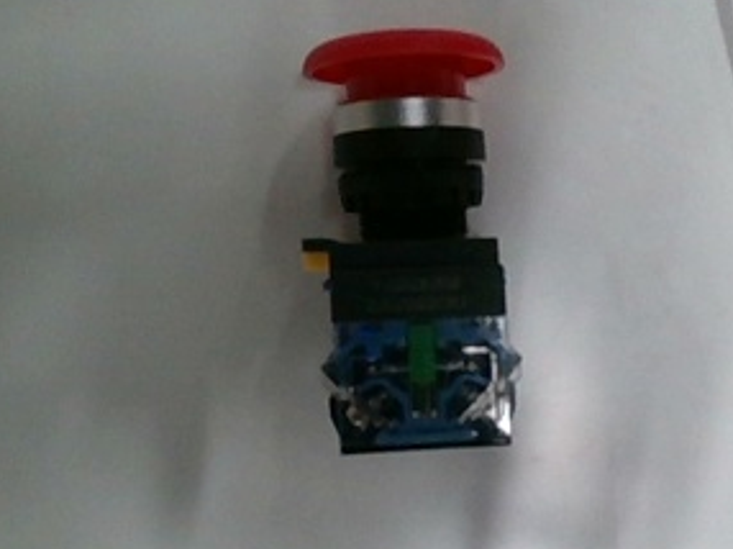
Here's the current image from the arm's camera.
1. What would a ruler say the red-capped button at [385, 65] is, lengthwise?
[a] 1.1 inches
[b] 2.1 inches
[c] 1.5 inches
c
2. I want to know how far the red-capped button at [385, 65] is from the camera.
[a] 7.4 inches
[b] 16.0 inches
a
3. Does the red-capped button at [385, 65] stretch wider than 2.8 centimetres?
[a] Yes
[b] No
b
